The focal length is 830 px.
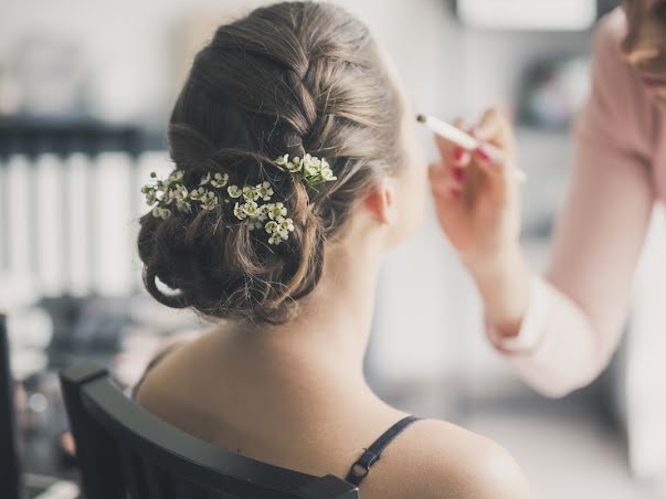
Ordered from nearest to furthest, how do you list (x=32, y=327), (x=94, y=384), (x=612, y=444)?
1. (x=94, y=384)
2. (x=32, y=327)
3. (x=612, y=444)

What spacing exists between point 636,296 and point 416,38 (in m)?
1.39

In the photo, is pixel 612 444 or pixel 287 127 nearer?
pixel 287 127

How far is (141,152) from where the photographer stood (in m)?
2.62

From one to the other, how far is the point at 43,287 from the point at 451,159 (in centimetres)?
153

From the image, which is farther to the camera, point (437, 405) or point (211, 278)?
point (437, 405)

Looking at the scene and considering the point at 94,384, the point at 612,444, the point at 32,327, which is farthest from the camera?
the point at 612,444

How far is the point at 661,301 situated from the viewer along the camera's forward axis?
2.80 meters

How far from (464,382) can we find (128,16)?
6.75 ft

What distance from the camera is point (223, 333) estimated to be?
3.01ft

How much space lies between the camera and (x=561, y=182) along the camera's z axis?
11.5ft

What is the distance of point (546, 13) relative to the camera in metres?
3.40

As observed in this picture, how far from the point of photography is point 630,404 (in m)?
2.86

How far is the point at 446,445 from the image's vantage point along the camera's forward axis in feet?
2.38

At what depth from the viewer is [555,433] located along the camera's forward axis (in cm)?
321

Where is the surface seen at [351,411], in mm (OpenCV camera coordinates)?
(18, 155, 800)

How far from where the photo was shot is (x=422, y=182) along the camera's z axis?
0.99 meters

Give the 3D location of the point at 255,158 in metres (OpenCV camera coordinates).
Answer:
(-0.07, -0.09, 0.80)

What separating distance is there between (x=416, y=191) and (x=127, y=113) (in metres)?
2.67

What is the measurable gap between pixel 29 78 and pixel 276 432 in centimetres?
289

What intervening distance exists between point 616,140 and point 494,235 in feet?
0.89

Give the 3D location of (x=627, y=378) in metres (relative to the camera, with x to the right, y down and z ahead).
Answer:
(1.05, 0.46, 2.93)

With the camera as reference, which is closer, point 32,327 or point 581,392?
point 32,327
